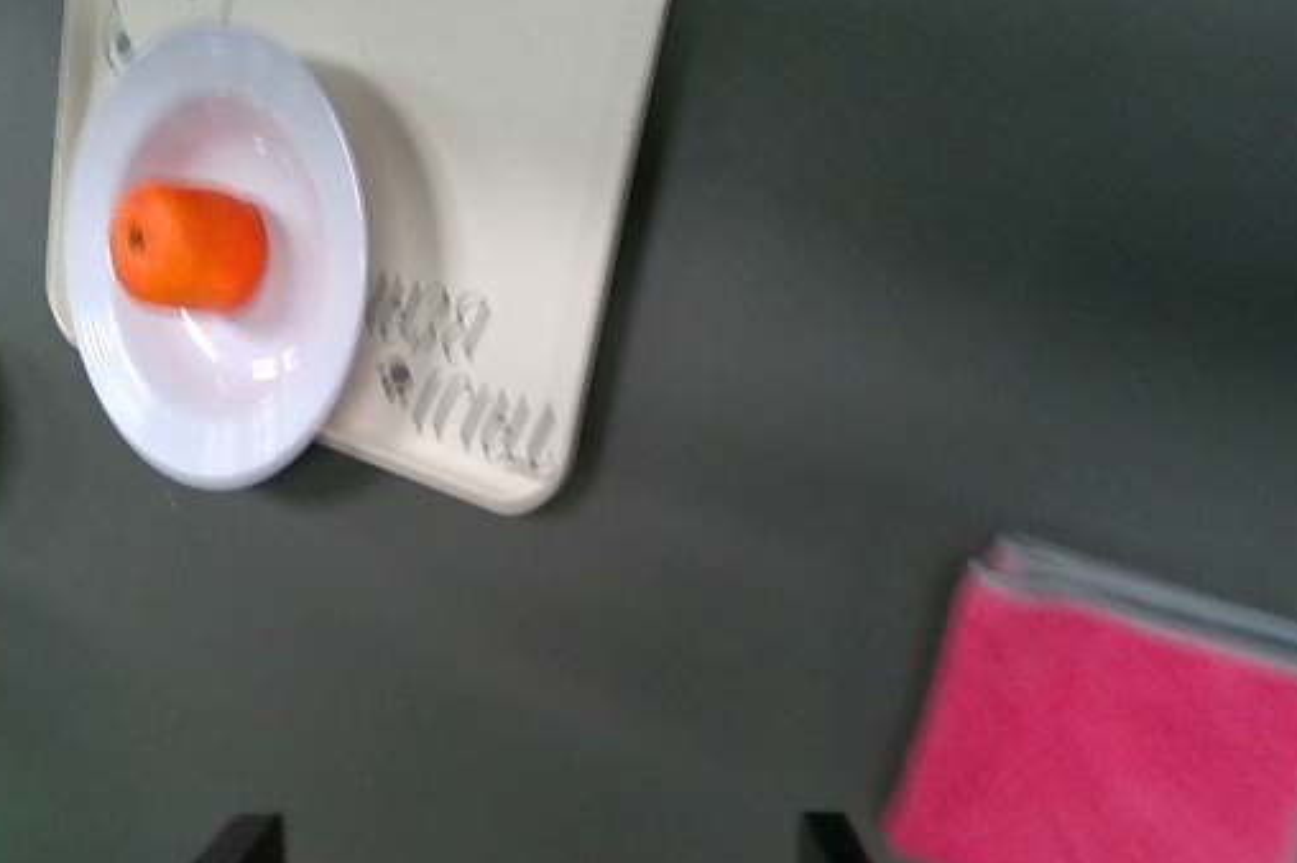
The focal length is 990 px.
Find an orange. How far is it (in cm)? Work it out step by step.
Position in the image: (190, 248)
Edges: (181, 307), (195, 188)
Span in the image = √((195 - 181)² + (307 - 188)²) = 120 px
True span ≈ 5.7 cm
Distance = focal length × true span / span in the image = 990 × 5.7 / 120 = 47.0 cm
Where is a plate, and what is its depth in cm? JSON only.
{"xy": [312, 356], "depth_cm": 48.8}
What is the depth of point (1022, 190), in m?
0.325
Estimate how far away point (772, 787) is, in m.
0.397
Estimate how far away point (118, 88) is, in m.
0.524
